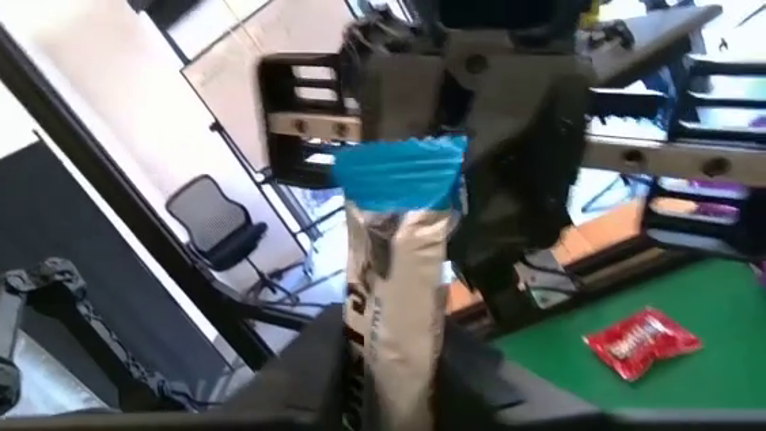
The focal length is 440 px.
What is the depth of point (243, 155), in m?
3.22
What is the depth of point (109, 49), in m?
3.07
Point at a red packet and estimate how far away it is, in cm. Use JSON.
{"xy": [647, 339], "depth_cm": 46.3}
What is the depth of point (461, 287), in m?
0.72
